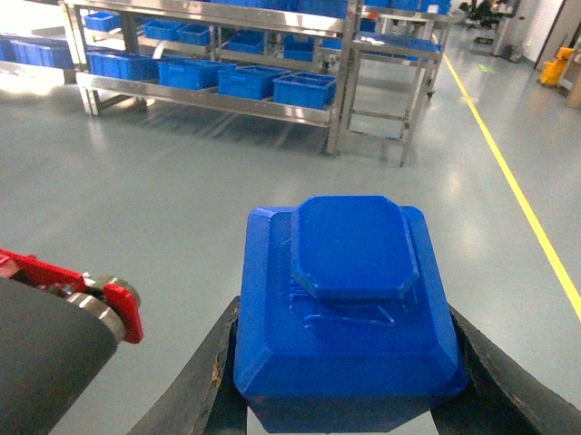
Q1. what is distance of pixel <301, 243> to the camera
a. 7.0 cm b. 11.0 cm
A1. a

Q2. What's the distance to pixel <424, 270> from the camera position?
a. 16.5 cm b. 7.8 cm c. 34.8 cm
A2. b

Q3. Along the viewing direction, how far away is pixel <345, 42>?
a. 219.4 cm b. 100.9 cm c. 477.5 cm d. 1039.0 cm
A3. a

Q4. How far off is pixel <340, 276> from whoever took this picture?
a. 3.1 cm b. 6.5 cm c. 13.8 cm d. 1.5 cm
A4. b

Q5. Depth of pixel <298, 385> from the viewer?
a. 6.9 cm b. 10.2 cm
A5. a

